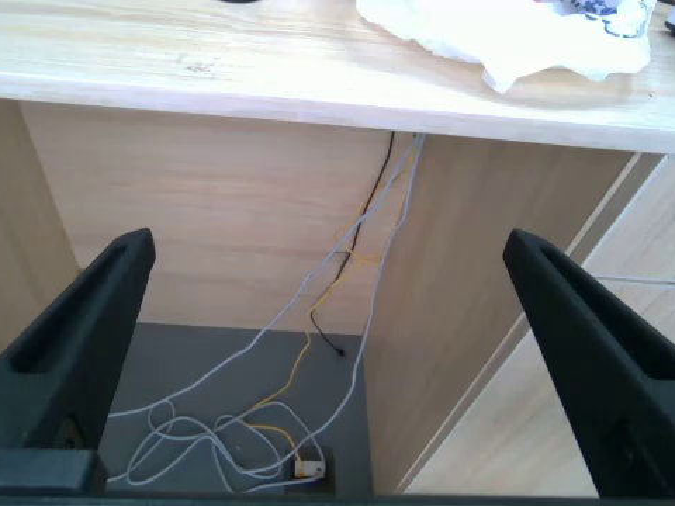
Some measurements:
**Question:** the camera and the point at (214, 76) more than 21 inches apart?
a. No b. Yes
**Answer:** a

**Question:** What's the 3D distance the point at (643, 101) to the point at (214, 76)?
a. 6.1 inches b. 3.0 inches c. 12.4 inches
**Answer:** c

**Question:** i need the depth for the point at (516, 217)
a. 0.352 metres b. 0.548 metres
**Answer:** b

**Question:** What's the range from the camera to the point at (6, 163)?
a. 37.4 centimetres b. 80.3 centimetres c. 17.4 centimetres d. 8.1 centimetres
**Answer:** b

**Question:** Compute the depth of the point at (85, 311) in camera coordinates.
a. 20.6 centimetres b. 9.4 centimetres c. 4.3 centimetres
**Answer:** b

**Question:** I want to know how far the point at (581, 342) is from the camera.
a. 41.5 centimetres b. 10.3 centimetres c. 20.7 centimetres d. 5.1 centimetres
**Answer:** b

